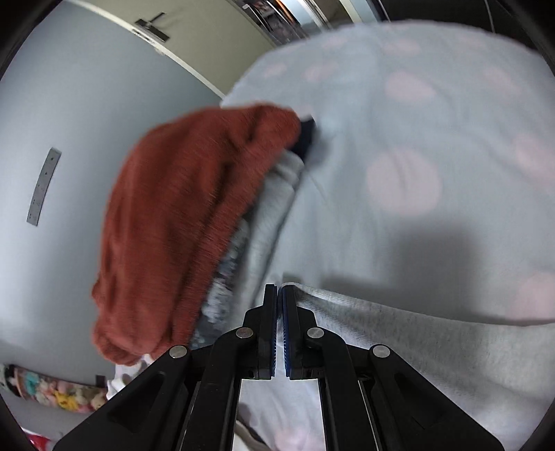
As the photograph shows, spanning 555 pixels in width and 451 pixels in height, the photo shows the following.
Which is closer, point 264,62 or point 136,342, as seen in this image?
point 136,342

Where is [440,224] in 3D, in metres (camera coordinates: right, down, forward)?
(0.124, -0.005, 0.122)

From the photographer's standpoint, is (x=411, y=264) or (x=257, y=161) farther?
(x=257, y=161)

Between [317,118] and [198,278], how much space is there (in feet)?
0.757

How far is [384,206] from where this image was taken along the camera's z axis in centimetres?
15.6

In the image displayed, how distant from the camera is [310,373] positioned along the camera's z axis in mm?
62

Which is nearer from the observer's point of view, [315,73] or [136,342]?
[136,342]

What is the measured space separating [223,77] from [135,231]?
49.18 inches

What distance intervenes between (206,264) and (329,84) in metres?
0.296

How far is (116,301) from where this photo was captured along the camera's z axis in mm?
155

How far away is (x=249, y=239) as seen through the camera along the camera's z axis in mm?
190

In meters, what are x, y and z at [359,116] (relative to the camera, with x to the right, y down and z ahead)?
(0.096, -0.129, 0.201)

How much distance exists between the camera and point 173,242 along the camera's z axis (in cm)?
15.6

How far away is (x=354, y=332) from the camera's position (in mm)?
122

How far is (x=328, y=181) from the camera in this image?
19.8 cm

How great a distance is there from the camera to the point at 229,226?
0.166 meters

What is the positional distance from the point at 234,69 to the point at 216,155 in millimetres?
1271
